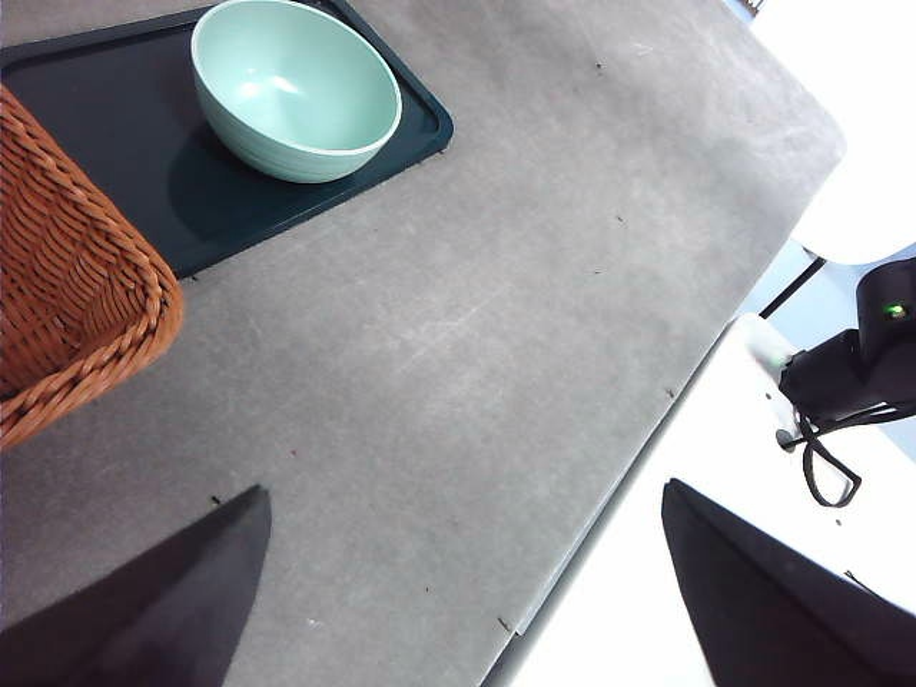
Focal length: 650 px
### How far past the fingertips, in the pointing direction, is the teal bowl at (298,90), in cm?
The teal bowl at (298,90): 36.5 cm.

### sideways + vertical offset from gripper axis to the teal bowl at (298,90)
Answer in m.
You'd move 0.115 m left and 0.077 m up.

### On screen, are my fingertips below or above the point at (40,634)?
The fingertips appear above the point at (40,634) in the image.

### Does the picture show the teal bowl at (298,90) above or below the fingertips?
The teal bowl at (298,90) appears above the fingertips in the picture.

